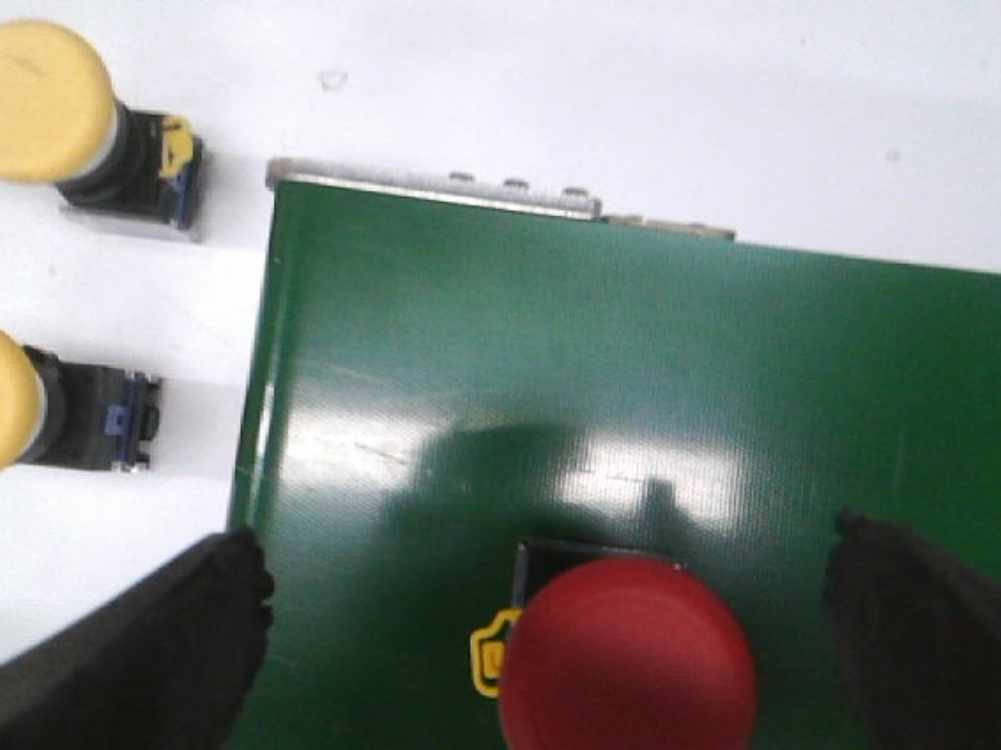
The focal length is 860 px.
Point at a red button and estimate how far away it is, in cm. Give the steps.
Pixel: (626, 681)
Edge pixels: (503, 675), (753, 710)
Span in pixels = √((753 − 503)² + (710 − 675)²) = 252 px
Physical span ≈ 3.9 cm
Depth = focal length × physical span ÷ span in pixels = 860 × 3.9 ÷ 252 = 13.3 cm
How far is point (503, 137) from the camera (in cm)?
27.9
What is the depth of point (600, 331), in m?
0.206
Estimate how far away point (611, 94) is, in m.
0.281
